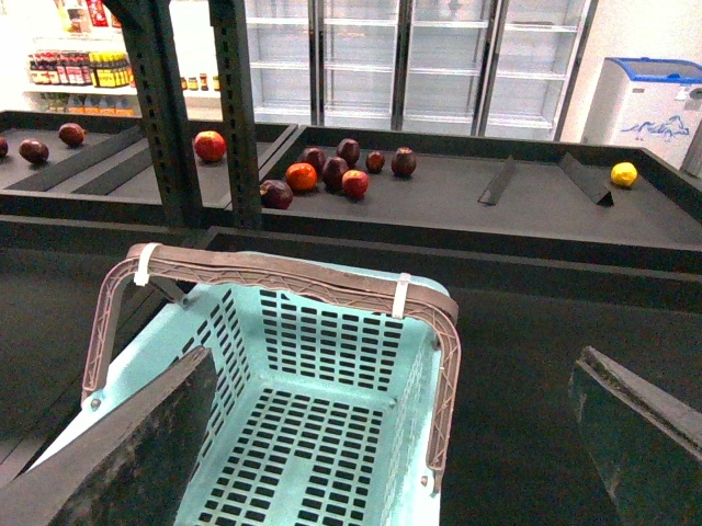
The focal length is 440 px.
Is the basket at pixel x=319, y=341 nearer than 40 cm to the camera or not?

no

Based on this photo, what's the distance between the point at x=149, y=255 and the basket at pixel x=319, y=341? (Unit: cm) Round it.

28 cm or so.

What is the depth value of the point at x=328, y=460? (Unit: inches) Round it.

The camera is 21 in from the point at x=328, y=460.

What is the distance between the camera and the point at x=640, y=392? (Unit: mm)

Somewhere near 82 mm.

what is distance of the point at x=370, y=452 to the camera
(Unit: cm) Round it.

It's about 53 cm away.

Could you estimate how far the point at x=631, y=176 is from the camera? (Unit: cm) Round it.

Maybe 132 cm.

